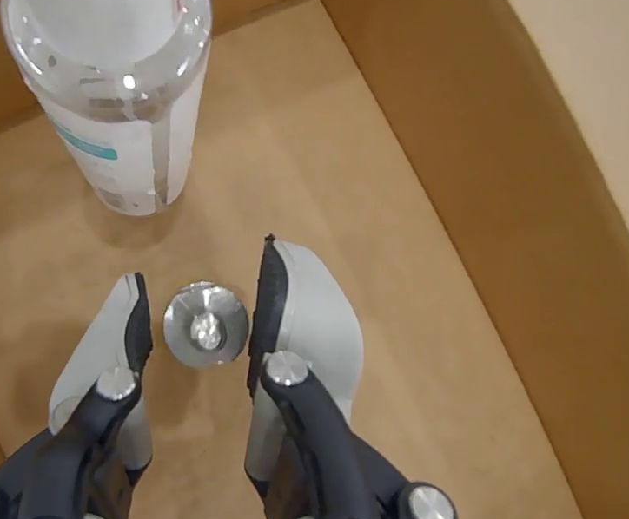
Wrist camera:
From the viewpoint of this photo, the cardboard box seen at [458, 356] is 0.194 metres away.
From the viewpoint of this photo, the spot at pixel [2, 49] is 0.114 metres away.
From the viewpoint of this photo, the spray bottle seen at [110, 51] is 0.063 metres away.
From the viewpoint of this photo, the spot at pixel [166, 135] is 0.092 metres away.
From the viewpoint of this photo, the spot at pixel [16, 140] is 0.144 metres away.
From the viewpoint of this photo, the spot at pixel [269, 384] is 0.086 metres away.
